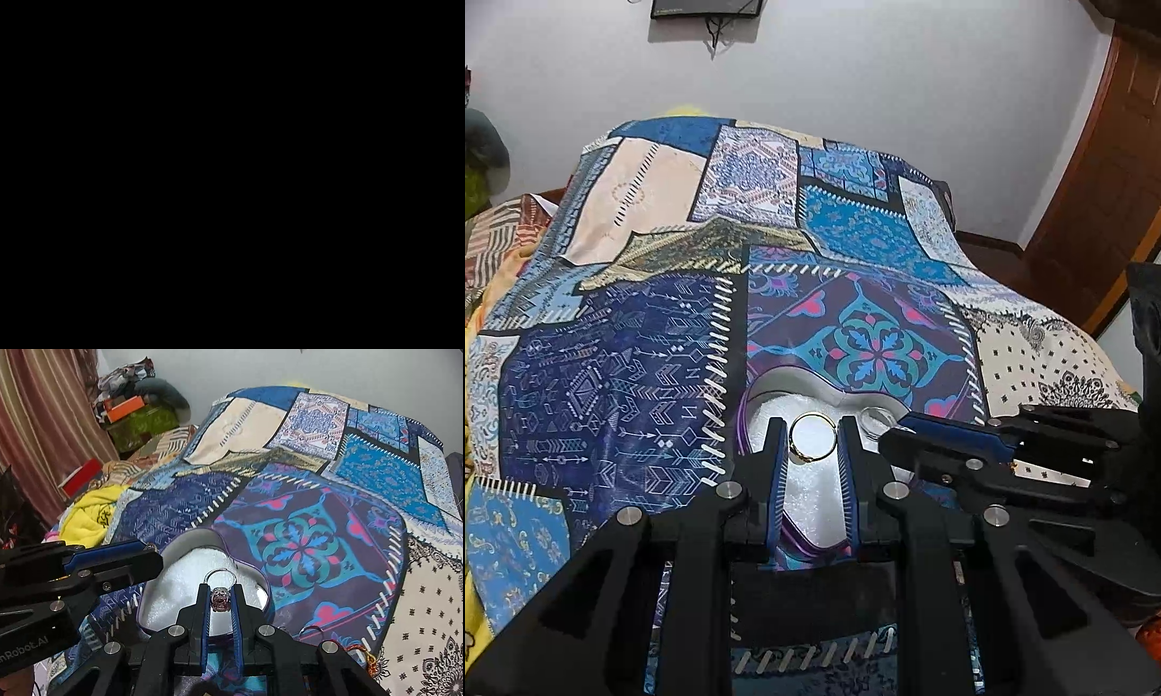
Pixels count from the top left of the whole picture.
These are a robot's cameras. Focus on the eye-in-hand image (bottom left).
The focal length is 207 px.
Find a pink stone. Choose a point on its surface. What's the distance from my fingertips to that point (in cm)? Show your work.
Where the fingertips would meet: at (218, 597), depth ≈ 12.9 cm
Pink stone: at (221, 600), depth ≈ 12.0 cm
Forward = object depth - fingertip depth = 12.0 - 12.9 = -0.9 cm
Right of the fingertips ≈ 0.2 cm
Down from the fingertips ≈ -0.1 cm
Straight-line distance = √(forward² + right² + down²) = √((-0.9)² + 0.2² + (-0.1)²) = 0.9 cm
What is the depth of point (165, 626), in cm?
14.0
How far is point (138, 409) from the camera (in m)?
1.209
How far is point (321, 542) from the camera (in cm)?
16.7
